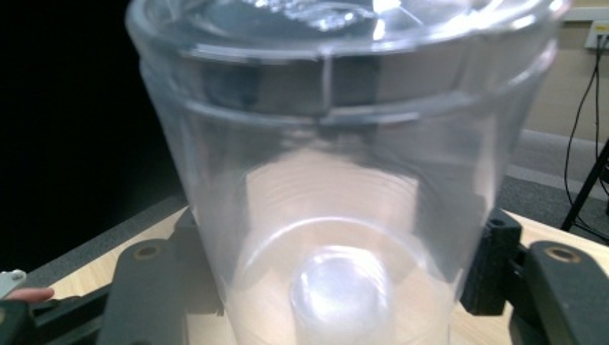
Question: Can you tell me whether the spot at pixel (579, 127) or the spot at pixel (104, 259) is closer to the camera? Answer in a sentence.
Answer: The spot at pixel (104, 259) is closest.

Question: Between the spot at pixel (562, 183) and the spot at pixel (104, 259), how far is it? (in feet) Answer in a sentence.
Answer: I get 5.6 ft.

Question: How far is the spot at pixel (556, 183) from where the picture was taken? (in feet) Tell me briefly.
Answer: Around 4.5 ft.

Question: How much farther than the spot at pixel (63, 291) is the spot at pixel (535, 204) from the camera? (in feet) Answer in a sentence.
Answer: The spot at pixel (535, 204) is 3.0 ft farther back.

